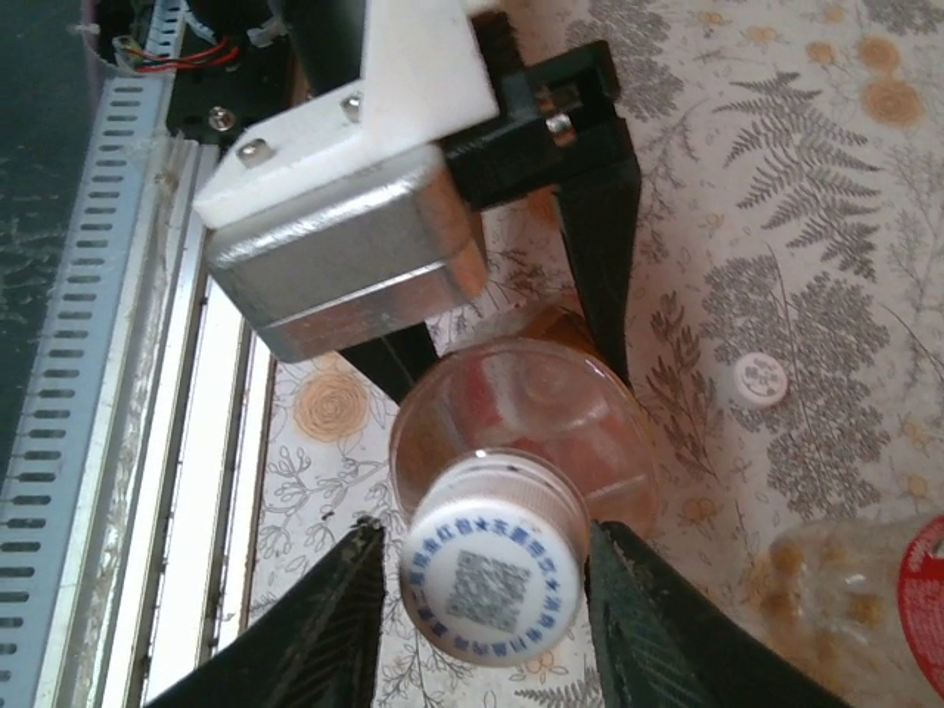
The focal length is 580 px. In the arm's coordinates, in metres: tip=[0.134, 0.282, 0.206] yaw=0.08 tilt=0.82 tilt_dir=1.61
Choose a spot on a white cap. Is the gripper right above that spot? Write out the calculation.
White cap: pixel (496, 545)
Going straight down, the gripper lands at: (486, 551)
Error right in the image ≈ 0.001 m
Error up in the image ≈ 0.000 m
Image right, in the arm's axes = (cos(yaw), sin(yaw)) = (cos(0.08), sin(0.08)) = (0.997, 0.080)
Image up, in the arm's axes = (-sin(yaw), cos(yaw)) = (-0.080, 0.997)
Move = error right × image right + error up × image up = 0.001 × (0.997, 0.080) + 0.000 × (-0.080, 0.997) = (0.001, 0.000) m
Goal = tip + move = (0.134, 0.282) + (0.001, 0.000) = (0.135, 0.282) m
Distance to move = √(0.001² + 0.000²) = 0.001 m
Lined up (within 0.02 m)? 0.001 < 0.02, so yes
